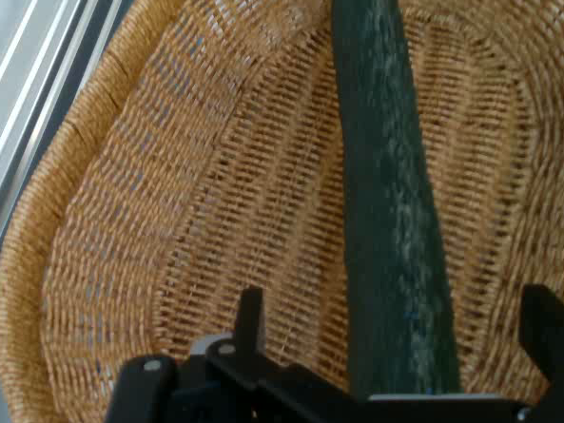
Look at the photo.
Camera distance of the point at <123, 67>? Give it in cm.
Looks like 30.5 centimetres.
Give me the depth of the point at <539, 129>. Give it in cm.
It's about 30.7 centimetres away.
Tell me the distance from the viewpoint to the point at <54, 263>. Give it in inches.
11.1 inches.
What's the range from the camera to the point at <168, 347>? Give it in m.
Depth: 0.300 metres.
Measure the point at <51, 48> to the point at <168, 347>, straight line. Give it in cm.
Roughly 30.3 centimetres.
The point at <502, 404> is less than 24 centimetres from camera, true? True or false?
true
